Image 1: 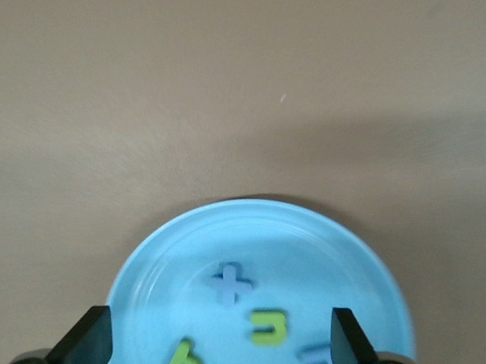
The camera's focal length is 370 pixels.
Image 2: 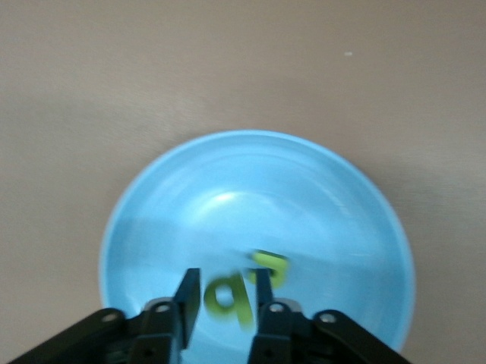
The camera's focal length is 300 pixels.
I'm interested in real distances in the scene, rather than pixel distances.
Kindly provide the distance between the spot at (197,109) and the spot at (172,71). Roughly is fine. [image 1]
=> 3 cm.
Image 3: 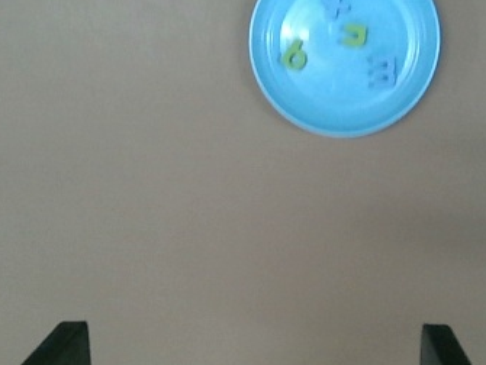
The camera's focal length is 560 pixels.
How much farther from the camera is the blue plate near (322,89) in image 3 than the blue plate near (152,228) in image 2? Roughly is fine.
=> 40 cm.
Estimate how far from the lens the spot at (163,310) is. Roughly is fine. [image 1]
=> 26 cm.
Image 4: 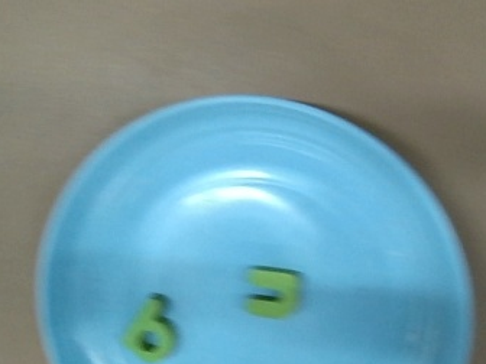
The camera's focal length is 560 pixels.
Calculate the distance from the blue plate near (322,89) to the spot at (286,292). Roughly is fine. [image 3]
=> 24 cm.
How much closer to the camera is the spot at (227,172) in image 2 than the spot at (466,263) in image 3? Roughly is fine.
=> 43 cm.
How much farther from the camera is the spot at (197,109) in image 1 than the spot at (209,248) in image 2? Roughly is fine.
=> 4 cm.
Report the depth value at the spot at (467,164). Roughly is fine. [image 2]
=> 19 cm.
